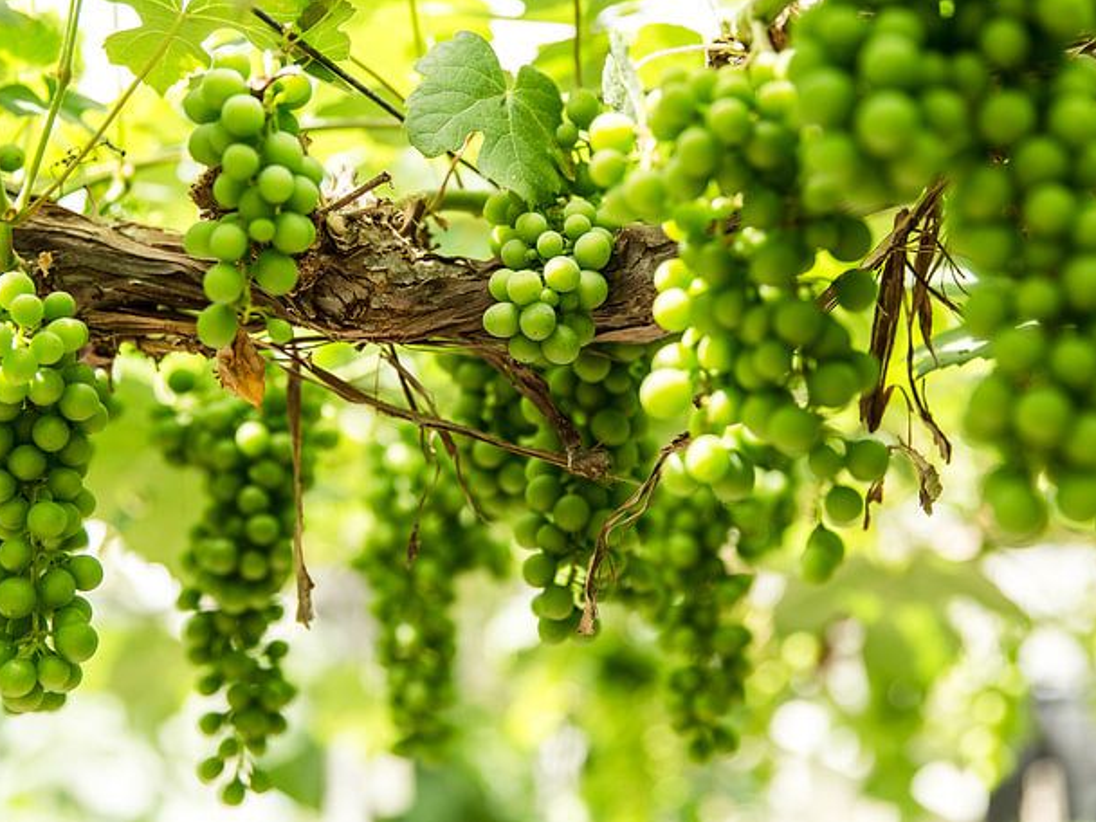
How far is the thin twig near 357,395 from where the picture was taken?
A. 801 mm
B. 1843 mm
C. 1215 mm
A. 801 mm

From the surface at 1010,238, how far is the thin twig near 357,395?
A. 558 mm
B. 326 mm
B. 326 mm

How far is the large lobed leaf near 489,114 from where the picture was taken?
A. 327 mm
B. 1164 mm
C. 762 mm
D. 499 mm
C. 762 mm

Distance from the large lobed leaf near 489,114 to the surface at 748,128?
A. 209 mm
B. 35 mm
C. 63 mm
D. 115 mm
A. 209 mm

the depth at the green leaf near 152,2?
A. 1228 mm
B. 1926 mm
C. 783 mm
C. 783 mm

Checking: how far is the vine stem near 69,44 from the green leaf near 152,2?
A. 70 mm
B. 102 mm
A. 70 mm

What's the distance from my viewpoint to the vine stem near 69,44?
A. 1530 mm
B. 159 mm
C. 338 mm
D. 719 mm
D. 719 mm

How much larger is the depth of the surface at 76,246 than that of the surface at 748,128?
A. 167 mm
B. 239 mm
A. 167 mm

